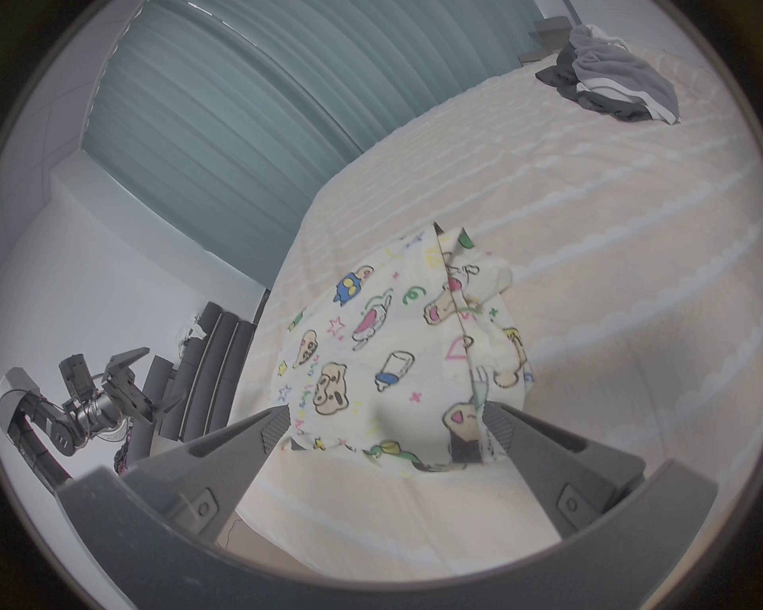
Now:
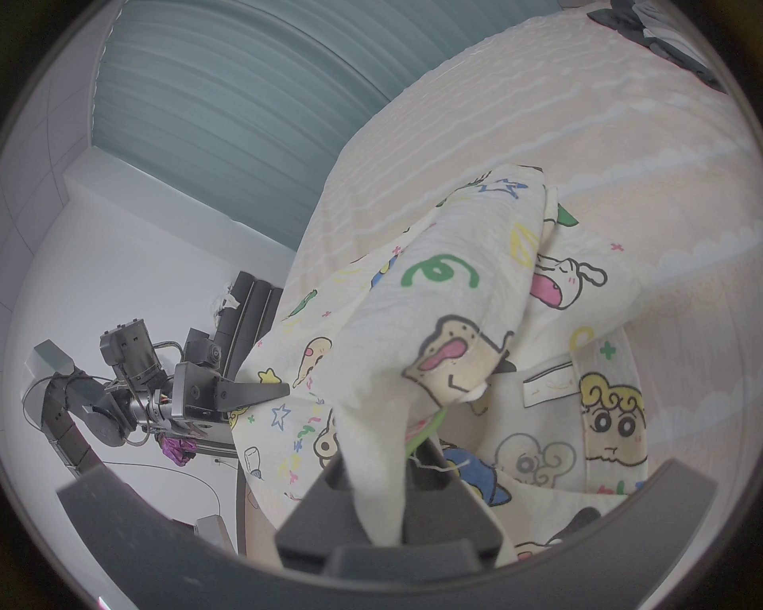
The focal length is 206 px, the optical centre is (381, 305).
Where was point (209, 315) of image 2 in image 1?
[174, 344]
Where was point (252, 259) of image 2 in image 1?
[221, 290]
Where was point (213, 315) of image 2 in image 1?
[178, 344]
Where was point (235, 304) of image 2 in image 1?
[201, 334]
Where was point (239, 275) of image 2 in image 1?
[207, 305]
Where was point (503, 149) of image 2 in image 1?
[442, 206]
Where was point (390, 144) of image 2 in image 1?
[362, 195]
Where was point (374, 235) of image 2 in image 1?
[349, 266]
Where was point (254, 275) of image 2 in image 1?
[222, 306]
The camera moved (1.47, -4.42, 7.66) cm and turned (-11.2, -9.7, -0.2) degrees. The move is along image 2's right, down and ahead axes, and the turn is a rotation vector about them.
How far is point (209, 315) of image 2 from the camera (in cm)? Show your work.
Same point in image 1: (174, 344)
Lens distortion: too large to triangulate
Depth ≈ 148.4 cm
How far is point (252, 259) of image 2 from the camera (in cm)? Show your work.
Same point in image 1: (221, 290)
Lens distortion: too large to triangulate
Depth ≈ 175.5 cm
